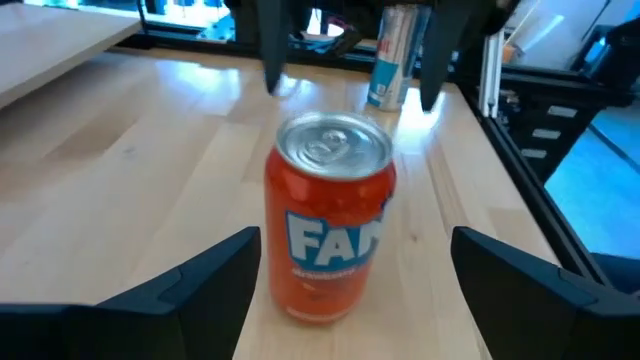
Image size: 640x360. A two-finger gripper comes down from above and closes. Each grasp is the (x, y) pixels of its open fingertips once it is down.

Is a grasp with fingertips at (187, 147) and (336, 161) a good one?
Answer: No

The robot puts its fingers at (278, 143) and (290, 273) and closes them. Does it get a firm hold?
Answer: Yes

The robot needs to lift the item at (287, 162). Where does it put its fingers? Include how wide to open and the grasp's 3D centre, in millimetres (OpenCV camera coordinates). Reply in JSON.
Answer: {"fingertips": [[246, 181], [411, 204]], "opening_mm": 82, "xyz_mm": [3, 4, 159]}

